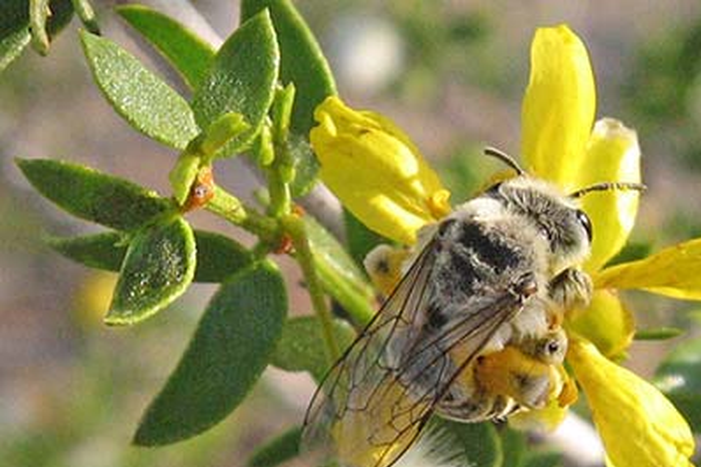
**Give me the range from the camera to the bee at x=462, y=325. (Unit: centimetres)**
8.3cm

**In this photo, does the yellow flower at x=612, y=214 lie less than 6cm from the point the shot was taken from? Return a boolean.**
False

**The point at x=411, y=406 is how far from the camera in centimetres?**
8.3cm

